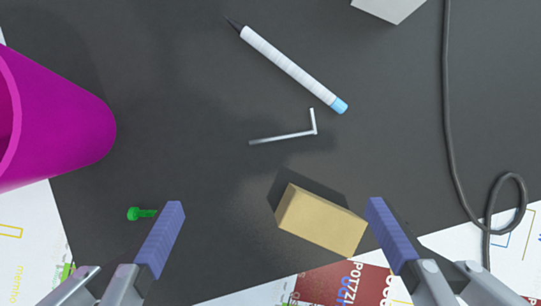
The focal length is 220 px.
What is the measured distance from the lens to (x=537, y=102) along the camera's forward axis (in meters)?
0.193

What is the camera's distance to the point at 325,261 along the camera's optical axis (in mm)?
182

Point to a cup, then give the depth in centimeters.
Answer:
(46, 123), 9.9 centimeters

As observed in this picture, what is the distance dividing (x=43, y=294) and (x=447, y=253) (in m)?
0.332

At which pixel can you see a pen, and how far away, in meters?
(288, 65), 0.165 meters

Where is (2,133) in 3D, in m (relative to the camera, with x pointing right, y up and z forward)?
(-0.172, 0.013, 0.139)

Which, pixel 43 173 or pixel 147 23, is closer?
pixel 43 173

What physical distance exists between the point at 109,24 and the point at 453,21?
277 millimetres

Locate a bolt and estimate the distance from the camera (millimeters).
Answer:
[138, 213], 161 millimeters

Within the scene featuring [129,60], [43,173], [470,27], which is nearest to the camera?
[43,173]

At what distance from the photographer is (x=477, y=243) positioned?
19.3cm

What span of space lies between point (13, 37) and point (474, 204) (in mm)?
391

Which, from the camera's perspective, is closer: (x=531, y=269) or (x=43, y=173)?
(x=43, y=173)

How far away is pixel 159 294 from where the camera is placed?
17.2 cm

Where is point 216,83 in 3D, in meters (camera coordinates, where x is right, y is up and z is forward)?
(-0.042, 0.055, 0.170)

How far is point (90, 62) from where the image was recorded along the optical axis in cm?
16.2

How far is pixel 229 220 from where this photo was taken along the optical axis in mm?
174

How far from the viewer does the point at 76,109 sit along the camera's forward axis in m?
0.120

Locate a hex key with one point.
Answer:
(289, 135)

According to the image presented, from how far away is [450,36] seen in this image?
184 mm

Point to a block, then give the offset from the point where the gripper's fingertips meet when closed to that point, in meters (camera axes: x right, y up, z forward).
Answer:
(319, 221), offset (0.032, -0.019, 0.039)

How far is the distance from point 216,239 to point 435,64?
23.4cm
